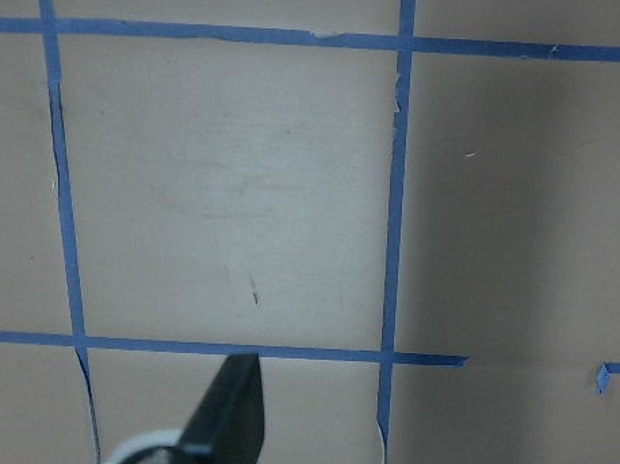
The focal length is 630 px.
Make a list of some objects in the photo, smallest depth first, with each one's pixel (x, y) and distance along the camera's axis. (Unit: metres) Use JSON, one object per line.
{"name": "blue tape", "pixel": [113, 27], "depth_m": 0.421}
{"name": "blue tape", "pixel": [65, 204], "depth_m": 0.457}
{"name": "blue tape", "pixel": [603, 376], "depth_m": 0.496}

